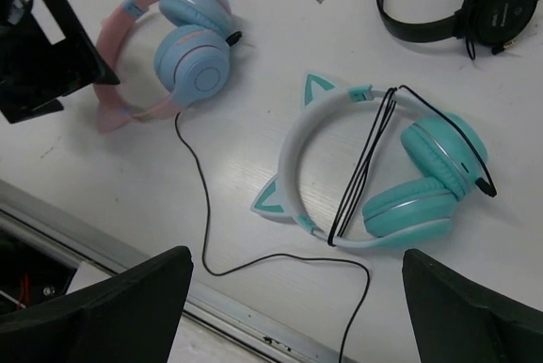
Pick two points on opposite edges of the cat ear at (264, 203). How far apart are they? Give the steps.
Physical size ≈ 3.5 cm
Opposite edges: (251, 209), (279, 198)
Size in the image = √((279 - 251)² + (209 - 198)²) = 30 px
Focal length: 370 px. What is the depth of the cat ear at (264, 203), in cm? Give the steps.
Distance = focal length · physical size / size in the image = 370 · 3.5 / 30 = 43.2 cm
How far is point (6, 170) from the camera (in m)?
0.526
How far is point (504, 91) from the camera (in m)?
0.397
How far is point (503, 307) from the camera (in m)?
0.085
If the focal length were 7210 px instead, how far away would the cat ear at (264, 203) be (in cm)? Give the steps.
Distance = focal length · physical size / size in the image = 7210 · 3.5 / 30 = 841.2 cm
